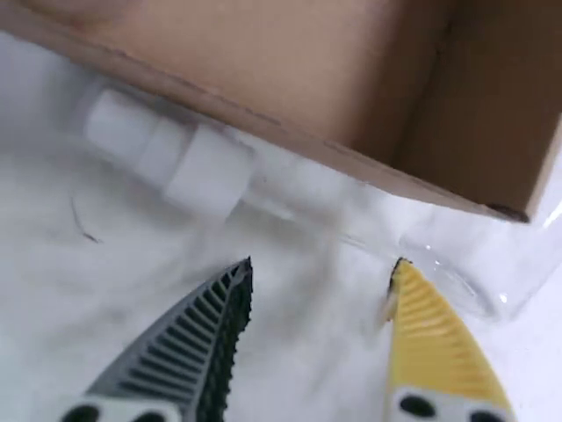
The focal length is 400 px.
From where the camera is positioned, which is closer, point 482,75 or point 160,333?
point 160,333

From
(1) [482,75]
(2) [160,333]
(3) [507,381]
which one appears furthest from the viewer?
(3) [507,381]

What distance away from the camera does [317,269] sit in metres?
0.153

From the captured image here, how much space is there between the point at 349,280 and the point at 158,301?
72mm

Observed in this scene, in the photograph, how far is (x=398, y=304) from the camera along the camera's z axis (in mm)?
110

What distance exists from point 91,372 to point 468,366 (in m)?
0.113

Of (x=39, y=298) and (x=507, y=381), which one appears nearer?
(x=39, y=298)

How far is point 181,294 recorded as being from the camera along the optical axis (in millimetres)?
138

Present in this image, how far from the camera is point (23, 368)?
0.123 meters

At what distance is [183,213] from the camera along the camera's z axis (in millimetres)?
137

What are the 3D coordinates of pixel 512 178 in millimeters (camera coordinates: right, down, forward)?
(58, -9, 101)

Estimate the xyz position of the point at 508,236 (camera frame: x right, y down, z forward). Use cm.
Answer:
(9.9, 1.0, 17.5)

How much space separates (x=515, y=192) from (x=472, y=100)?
0.041 m

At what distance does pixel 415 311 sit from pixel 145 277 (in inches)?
3.40

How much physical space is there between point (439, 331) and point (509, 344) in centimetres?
11.0

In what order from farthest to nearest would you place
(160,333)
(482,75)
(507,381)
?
(507,381) > (482,75) > (160,333)

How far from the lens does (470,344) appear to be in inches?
3.63

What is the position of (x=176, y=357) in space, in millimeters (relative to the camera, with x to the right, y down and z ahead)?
(-24, 33, 90)

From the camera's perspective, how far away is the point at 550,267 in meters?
0.184

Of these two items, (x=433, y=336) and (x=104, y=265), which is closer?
(x=433, y=336)

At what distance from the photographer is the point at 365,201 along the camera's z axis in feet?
0.504

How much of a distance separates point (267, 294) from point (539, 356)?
0.139 m

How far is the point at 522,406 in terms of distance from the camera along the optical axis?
0.614ft
